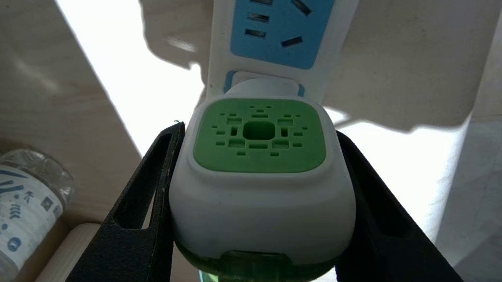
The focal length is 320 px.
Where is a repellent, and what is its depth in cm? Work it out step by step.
Location: (261, 170)
Edges: (180, 250), (336, 137)
Size in the image = sqrt((336 - 180)^2 + (250 - 137)^2) = 193 px
Physical size ≈ 5.1 cm
Depth = focal length * physical size / size in the image = 320 * 5.1 / 193 = 8.5 cm
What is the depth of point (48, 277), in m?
0.287
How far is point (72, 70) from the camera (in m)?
0.198
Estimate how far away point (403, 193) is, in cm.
19.8
